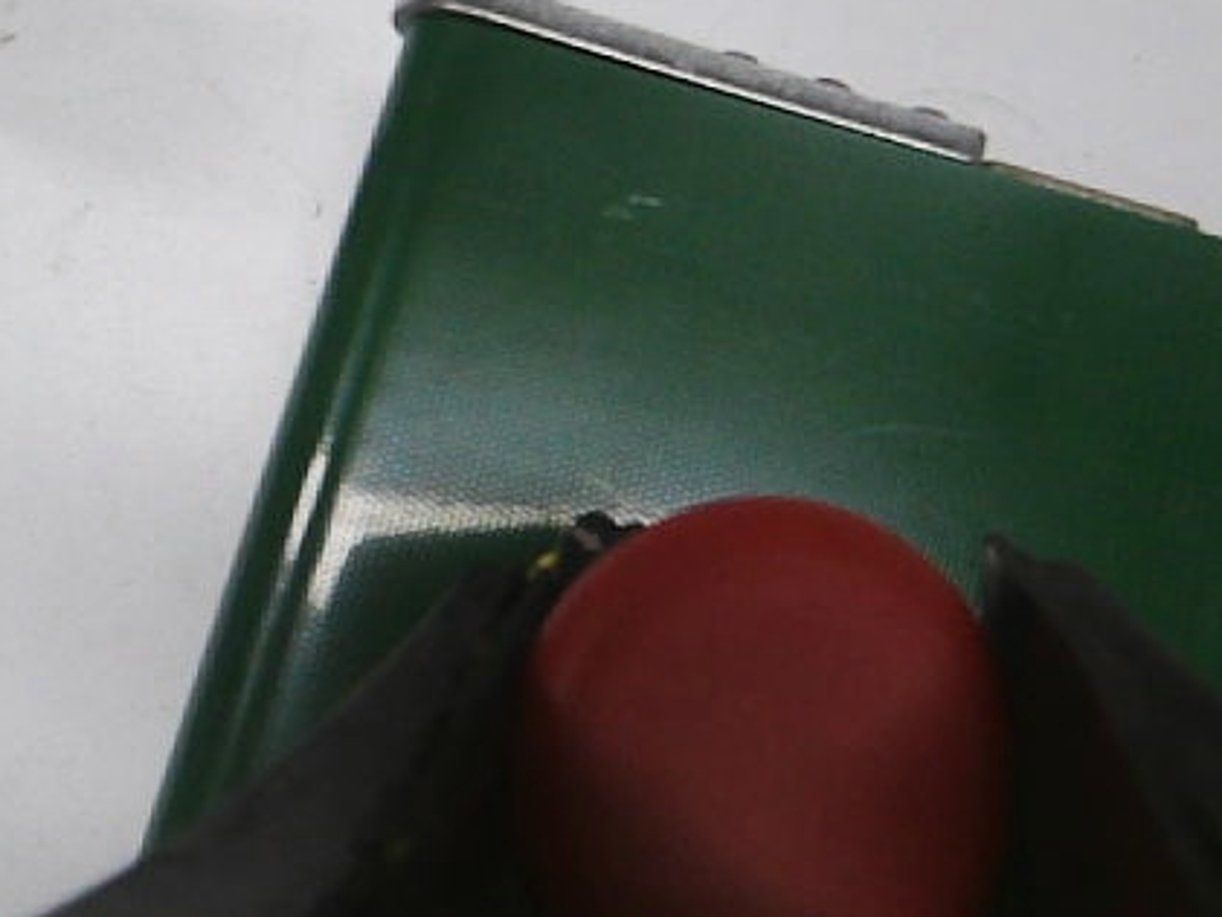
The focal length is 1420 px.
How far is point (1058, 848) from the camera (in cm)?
10.3
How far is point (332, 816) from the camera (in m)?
0.080
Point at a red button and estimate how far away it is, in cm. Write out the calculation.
Position in the image: (761, 773)
Opposite edges: (518, 774), (1002, 774)
Size in the image = 1002 − 518 = 484 px
True size ≈ 3.8 cm
Depth = focal length × true size ÷ size in the image = 1420 × 3.8 ÷ 484 = 11.1 cm
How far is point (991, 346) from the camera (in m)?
0.192
